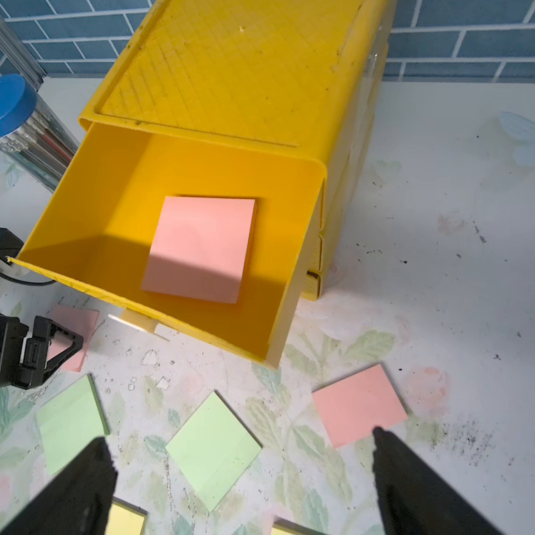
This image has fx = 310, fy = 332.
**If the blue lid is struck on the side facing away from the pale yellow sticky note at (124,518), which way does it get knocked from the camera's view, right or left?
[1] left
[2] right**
[2]

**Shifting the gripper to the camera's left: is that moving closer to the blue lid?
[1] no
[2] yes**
[2]

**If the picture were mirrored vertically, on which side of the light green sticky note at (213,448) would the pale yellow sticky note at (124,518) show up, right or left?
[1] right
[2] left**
[2]

